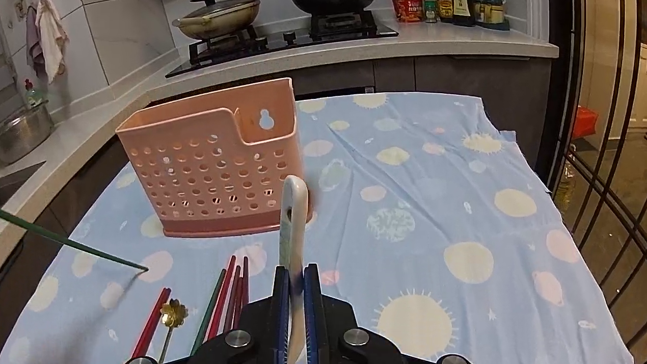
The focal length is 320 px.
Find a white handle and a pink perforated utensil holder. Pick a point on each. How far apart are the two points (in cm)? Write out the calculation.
White handle: at (294, 192), depth ≈ 10.5 cm
Pink perforated utensil holder: at (212, 158), depth ≈ 29.6 cm
Offset across the image ≈ 8.9 cm
Depth offset = 29.6 − 10.5 = 19.1 cm
Straight-line distance = √(offset across the image² + depth offset²) = √(8.9² + 19.1²) = 21.1 cm
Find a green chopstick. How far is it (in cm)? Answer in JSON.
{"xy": [212, 305], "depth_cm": 27.3}
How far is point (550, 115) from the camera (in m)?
0.821
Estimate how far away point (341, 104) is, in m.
0.573
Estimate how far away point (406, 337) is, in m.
0.219
